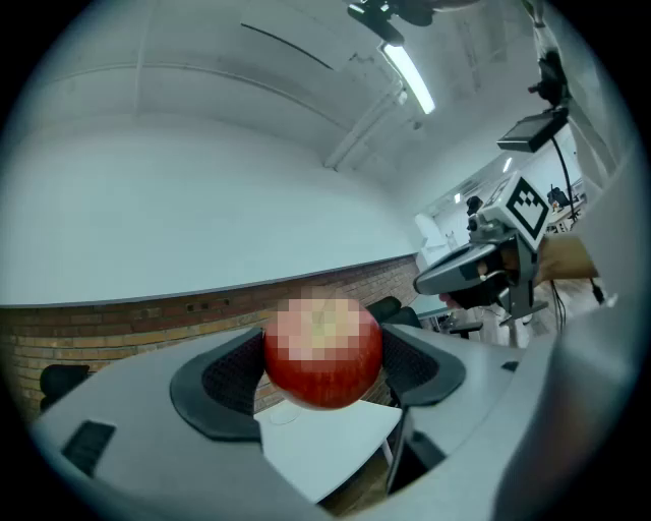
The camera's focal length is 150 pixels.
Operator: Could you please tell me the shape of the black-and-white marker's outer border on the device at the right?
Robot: The marker's outer border is square.
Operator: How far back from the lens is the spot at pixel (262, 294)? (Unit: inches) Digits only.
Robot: 34.3
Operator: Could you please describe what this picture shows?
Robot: A fisheye view from a gripper shows its jaws holding a partly pixelated red apple in a room with pale walls, a brick section and a white table, while a person's hand grips another device on the right.
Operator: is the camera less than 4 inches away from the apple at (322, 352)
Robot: yes
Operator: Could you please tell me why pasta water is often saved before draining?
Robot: Its starch helps thicken a sauce and make it cling to the pasta.
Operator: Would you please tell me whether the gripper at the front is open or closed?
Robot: The gripper is partly open, with its jaws closed around an object.
